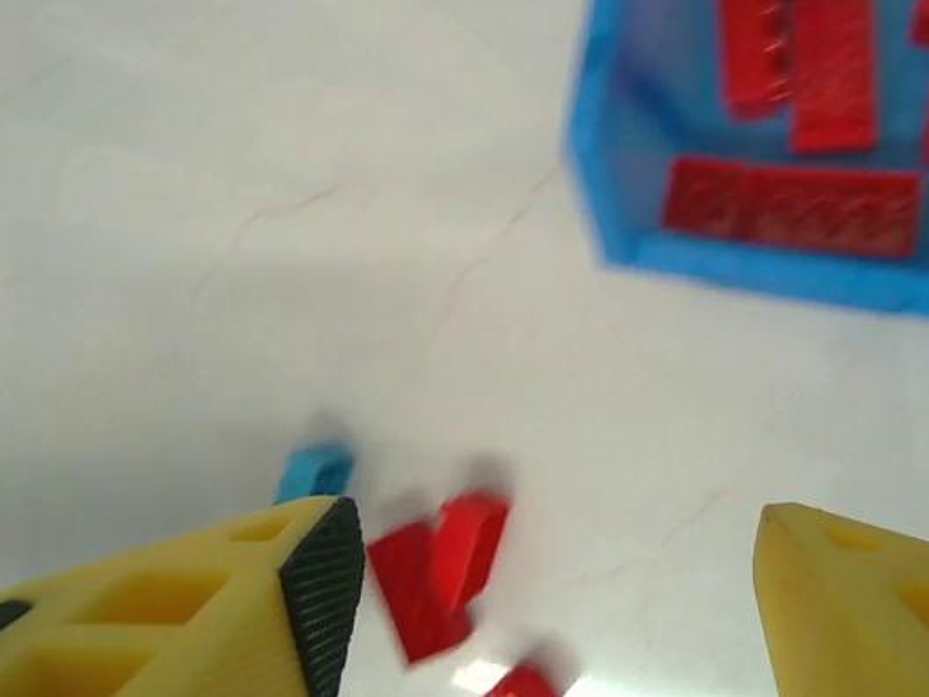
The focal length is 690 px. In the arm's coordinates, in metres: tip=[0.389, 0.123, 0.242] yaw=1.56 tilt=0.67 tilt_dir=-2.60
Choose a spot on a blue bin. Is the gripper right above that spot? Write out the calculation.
Blue bin: pixel (593, 125)
Where the gripper would land: (753, 406)
Error right in the picture ≈ -0.036 m
Error up in the picture ≈ 0.097 m
Picture right, in the arm's axes = (cos(yaw), sin(yaw)) = (cos(1.56), sin(1.56)) = (0.011, 1.000)
Picture up, in the arm's axes = (-sin(yaw), cos(yaw)) = (-1.000, 0.011)
Move = error right × picture right + error up × picture up = -0.036 × (0.011, 1.000) + 0.097 × (-1.000, 0.011) = (-0.097, -0.035) m
Goal = tip + move = (0.389, 0.123) + (-0.097, -0.035) = (0.292, 0.088) m
Distance to move = √((-0.097)² + (-0.035)²) = 0.103 m
Lined up (within 0.02 m)? 0.103 ≥ 0.02, so no
